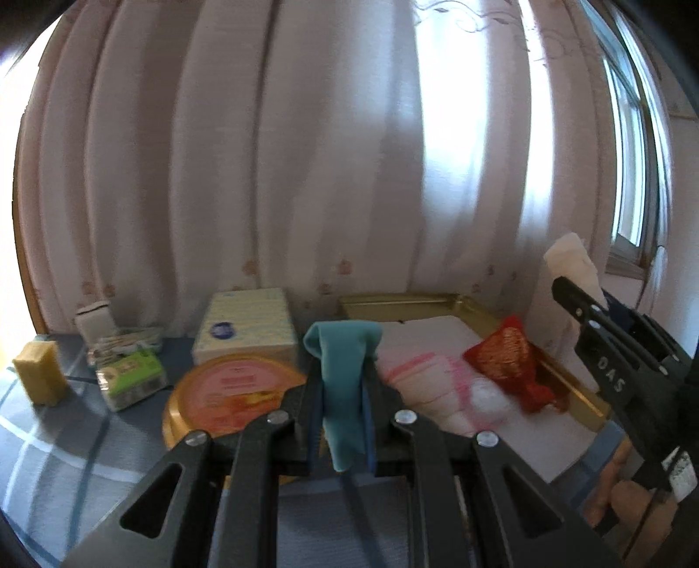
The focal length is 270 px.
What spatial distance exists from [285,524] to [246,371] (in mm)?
112

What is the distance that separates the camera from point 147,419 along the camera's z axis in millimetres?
171

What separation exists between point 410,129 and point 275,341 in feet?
0.86

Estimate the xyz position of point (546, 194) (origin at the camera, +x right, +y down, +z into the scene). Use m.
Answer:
(0.336, -0.172, 0.320)

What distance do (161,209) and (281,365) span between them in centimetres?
21.7

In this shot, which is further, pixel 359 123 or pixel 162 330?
pixel 162 330

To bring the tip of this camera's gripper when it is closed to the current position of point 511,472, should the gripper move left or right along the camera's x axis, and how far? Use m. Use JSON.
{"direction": "right", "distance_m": 0.045}

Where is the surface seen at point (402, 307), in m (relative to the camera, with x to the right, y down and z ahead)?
(0.081, 0.012, 0.360)

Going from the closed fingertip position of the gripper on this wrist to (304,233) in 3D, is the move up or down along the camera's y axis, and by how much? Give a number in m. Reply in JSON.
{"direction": "up", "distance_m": 0.111}

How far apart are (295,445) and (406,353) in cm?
24.8

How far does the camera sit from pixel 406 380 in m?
0.17

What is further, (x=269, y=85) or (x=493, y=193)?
(x=493, y=193)

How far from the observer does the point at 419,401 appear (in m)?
0.16

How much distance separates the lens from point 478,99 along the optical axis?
0.25 meters

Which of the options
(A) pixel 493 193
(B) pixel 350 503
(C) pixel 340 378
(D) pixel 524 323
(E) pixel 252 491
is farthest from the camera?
(D) pixel 524 323

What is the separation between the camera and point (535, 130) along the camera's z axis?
0.27 m

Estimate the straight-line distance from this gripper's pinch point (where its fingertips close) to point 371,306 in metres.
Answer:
0.22

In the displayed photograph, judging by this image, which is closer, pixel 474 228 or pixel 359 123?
pixel 359 123

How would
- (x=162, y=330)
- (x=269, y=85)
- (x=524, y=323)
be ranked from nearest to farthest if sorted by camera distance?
(x=269, y=85)
(x=162, y=330)
(x=524, y=323)

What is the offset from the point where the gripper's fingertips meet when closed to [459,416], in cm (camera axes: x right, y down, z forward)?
(7.9, 4.4, 2.4)

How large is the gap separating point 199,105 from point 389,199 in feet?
0.78

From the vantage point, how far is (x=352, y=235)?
301 millimetres

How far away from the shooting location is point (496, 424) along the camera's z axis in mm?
195

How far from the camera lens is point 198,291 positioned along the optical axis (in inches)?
11.56

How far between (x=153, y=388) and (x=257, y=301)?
14.8cm

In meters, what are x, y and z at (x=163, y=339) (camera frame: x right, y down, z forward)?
(-0.225, 0.050, 0.278)

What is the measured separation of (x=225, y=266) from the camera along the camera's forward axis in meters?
0.29
